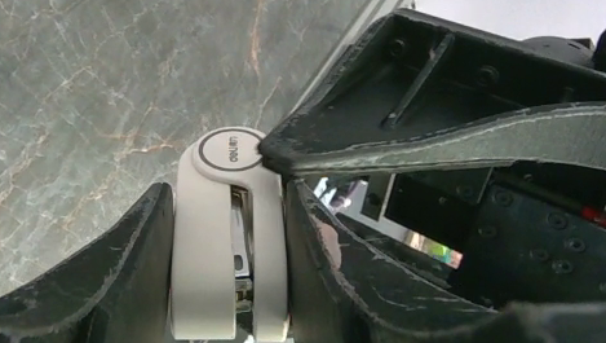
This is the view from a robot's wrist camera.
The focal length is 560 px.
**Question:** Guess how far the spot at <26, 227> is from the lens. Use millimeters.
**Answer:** Roughly 286 mm.

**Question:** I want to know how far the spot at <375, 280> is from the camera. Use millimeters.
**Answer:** Roughly 84 mm.

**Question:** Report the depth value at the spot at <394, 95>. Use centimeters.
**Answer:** The camera is 17.3 cm from the spot at <394, 95>.

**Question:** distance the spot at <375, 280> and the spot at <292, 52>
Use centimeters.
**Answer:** About 44.6 cm apart.

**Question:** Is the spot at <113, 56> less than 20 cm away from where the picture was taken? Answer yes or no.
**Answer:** No.

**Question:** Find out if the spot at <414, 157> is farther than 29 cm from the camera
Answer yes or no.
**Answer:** No.

